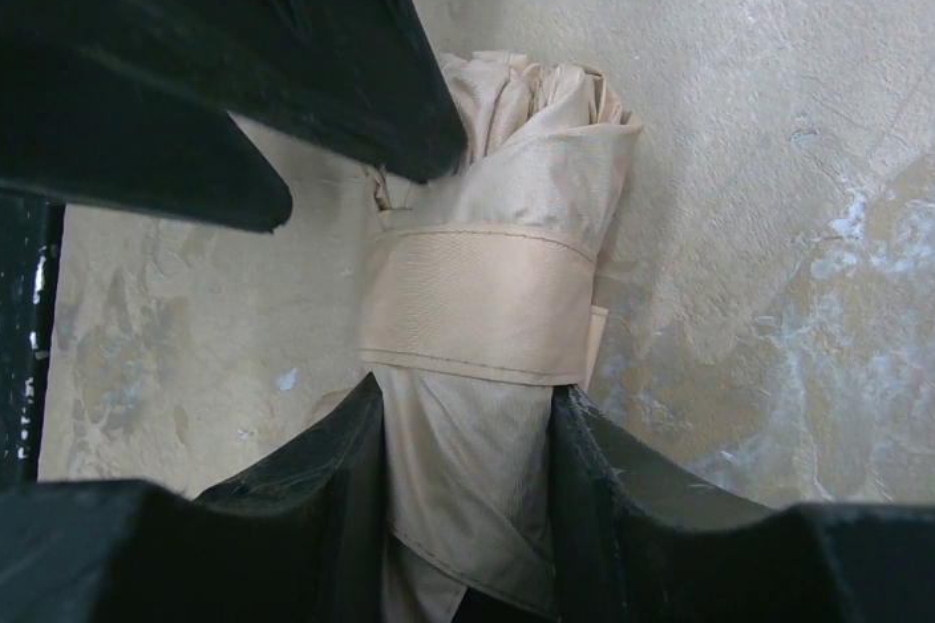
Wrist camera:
Quick one: is the beige strap seen at (477, 296) under 0.07 meters wide?
Answer:
Yep.
Length of the beige strap seen at (477, 296)? In metres, please.
Answer:
0.049
